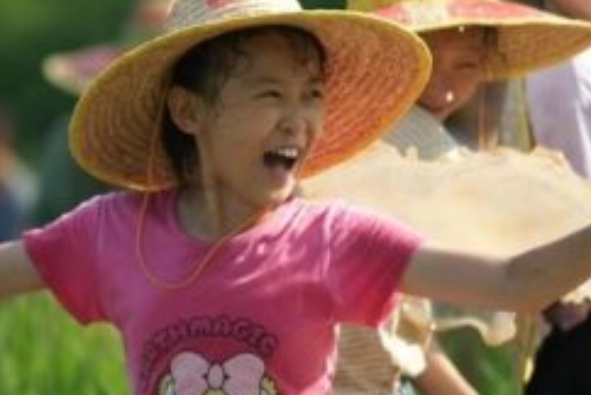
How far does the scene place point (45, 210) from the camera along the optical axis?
15930 millimetres

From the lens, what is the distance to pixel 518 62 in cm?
811

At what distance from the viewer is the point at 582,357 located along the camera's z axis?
8.45 metres

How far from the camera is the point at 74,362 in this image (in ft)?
38.2

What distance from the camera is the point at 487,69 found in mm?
8152

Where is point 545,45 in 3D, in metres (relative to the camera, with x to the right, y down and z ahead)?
(0.35, -0.22, 8.03)

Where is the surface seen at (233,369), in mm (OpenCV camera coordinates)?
(-75, 206, 6826)

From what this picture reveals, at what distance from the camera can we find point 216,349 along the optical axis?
683 cm

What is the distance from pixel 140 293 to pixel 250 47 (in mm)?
332

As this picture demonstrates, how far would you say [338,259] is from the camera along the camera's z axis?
6807mm

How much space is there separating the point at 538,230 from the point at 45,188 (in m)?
8.73

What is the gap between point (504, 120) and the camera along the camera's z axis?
8.44m

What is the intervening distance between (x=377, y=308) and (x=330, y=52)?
0.50 meters

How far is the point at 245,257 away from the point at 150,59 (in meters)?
0.33

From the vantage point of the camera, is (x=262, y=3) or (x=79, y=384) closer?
(x=262, y=3)

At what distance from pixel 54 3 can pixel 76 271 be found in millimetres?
33509

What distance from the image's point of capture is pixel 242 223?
22.8 feet

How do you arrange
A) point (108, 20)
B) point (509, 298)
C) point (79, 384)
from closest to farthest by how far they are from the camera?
point (509, 298), point (79, 384), point (108, 20)

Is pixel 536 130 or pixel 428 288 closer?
pixel 428 288

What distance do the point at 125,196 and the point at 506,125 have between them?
134 centimetres

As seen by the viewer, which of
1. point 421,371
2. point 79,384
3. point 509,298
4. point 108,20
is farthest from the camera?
point 108,20

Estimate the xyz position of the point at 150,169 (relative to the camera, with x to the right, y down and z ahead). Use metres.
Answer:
(-0.19, -0.04, 7.30)

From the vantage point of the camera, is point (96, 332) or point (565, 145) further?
point (96, 332)
